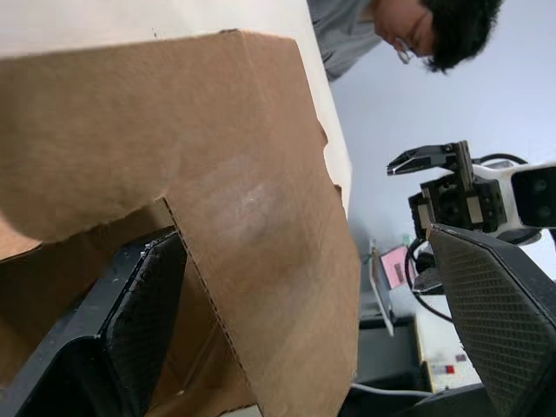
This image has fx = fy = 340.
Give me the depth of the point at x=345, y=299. 14.6 cm
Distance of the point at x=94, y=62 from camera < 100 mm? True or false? True
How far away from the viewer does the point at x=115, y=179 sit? 6.4 cm
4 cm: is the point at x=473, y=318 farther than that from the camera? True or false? True
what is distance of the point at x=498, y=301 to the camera 6.9 cm
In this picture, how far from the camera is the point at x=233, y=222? 8.5 cm
